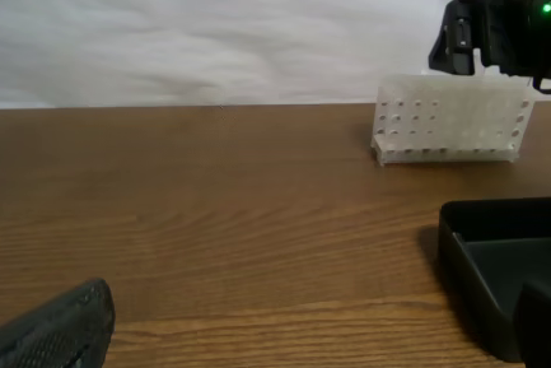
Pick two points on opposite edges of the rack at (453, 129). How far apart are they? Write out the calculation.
True span: about 19.0 cm
Opposite edges: (374, 120), (530, 115)
Span in pixels = sqrt((530 - 374)^2 + (120 - 115)^2) = 156 px
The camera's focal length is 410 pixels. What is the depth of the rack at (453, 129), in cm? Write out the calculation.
Depth = focal length * true span / span in pixels = 410 * 19.0 / 156 = 49.9 cm
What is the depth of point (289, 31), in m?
0.587
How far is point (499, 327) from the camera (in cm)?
27.0
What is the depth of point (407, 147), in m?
0.496
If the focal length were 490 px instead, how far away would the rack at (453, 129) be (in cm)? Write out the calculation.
Depth = focal length * true span / span in pixels = 490 * 19.0 / 156 = 59.7 cm
